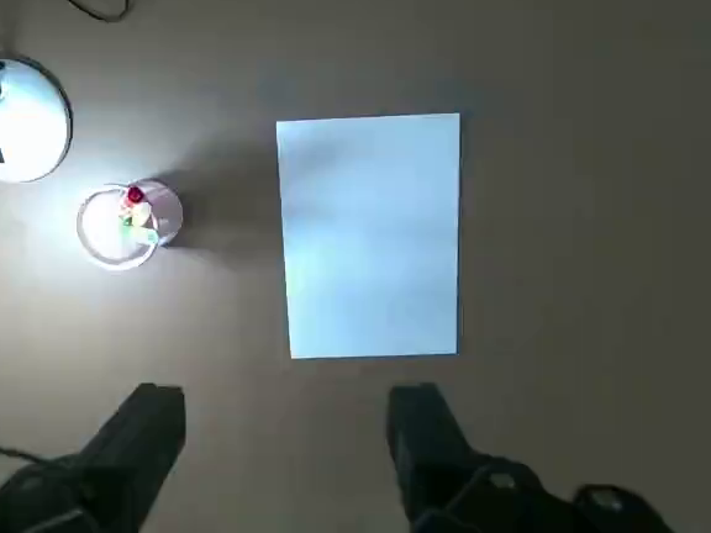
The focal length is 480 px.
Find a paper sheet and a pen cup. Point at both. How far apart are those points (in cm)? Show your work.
Paper sheet: pixel (369, 235), depth: about 57.8 cm
Pen cup: pixel (127, 225), depth: about 51.0 cm
Offset in the image plane: about 26.6 cm
Depth offset = 57.8 - 51.0 = 6.8 cm
Total distance = sqrt(offset in the image plane^2 + depth offset^2) = sqrt(26.6^2 + 6.8^2) = 27.5 cm
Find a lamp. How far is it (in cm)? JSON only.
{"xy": [6, 120], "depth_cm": 53.1}
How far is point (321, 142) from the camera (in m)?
0.56
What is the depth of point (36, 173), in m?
0.56
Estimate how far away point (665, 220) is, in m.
0.57
